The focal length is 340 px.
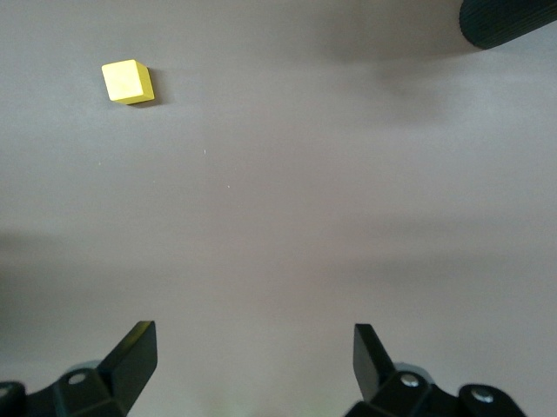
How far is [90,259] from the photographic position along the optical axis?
0.58m

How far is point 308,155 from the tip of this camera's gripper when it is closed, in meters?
0.41

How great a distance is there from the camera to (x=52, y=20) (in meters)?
0.50

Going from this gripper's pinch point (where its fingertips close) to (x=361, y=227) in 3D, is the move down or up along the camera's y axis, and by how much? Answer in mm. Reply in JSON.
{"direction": "up", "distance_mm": 30}

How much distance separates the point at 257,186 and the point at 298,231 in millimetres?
104

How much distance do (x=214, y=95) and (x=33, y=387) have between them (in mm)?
638

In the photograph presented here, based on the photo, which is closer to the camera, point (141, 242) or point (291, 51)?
point (291, 51)

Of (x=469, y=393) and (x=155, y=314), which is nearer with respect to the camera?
(x=469, y=393)

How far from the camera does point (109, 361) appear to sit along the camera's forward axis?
11.7 cm

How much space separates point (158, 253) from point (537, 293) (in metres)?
0.68

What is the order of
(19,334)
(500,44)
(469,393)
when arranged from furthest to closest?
(19,334)
(500,44)
(469,393)

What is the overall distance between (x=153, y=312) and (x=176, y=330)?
0.173 ft

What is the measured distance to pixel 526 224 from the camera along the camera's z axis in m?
0.57

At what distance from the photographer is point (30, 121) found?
1.742 ft

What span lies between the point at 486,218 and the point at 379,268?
0.20m

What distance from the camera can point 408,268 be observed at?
588mm

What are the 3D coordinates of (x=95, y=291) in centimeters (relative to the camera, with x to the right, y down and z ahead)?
(-32.7, 14.4, 59.0)

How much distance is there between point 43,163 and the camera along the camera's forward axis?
0.54m

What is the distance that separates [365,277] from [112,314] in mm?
454

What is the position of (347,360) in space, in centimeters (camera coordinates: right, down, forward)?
(12.5, 28.2, 62.4)

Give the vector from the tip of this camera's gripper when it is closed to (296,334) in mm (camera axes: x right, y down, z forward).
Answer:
(39, 168, 448)

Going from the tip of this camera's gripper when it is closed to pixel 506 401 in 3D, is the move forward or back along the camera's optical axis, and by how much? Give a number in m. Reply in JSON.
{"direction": "back", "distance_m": 0.070}

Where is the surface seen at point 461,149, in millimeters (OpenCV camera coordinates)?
(296, -98, 548)

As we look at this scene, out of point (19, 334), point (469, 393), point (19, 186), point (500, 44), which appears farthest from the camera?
point (19, 334)

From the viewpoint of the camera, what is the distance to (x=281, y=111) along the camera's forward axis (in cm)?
53.3

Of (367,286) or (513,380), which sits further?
(513,380)

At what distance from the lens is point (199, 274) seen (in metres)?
0.59
